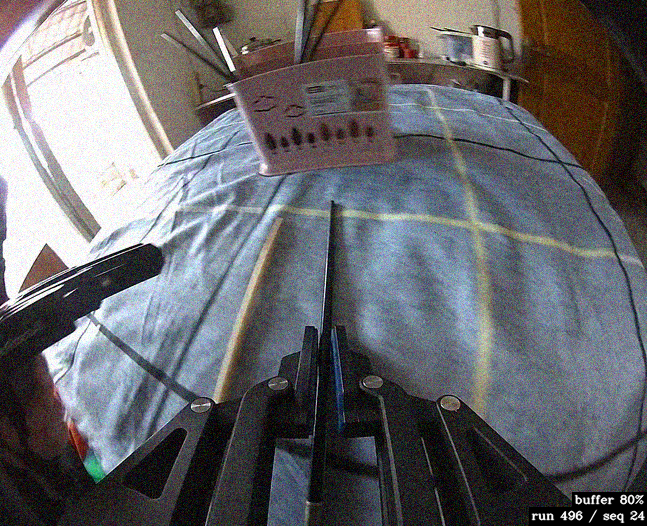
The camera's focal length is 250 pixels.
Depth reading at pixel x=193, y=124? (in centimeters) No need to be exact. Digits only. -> 121
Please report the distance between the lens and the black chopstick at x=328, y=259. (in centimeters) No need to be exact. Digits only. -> 16
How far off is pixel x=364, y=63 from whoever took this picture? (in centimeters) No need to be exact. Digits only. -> 15
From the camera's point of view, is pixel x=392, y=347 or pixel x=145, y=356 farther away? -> pixel x=145, y=356
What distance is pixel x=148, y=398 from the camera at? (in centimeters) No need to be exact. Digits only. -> 12
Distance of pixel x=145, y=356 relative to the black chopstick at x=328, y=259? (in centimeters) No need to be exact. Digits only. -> 15
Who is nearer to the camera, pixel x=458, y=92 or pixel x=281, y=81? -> pixel x=281, y=81
